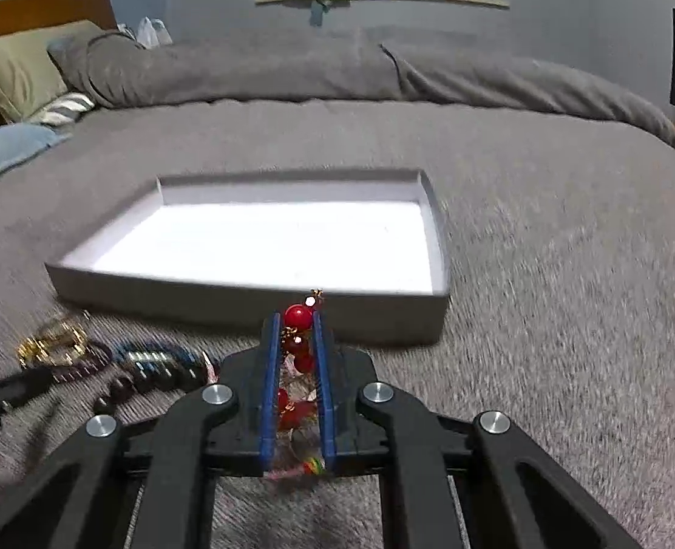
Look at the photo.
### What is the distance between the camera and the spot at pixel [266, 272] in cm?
27.8 centimetres

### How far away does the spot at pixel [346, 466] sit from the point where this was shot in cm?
7.2 centimetres

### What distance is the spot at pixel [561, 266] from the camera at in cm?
25.6 centimetres

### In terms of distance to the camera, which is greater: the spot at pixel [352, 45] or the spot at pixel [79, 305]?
The spot at pixel [352, 45]

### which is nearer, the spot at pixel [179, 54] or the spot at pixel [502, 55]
The spot at pixel [502, 55]

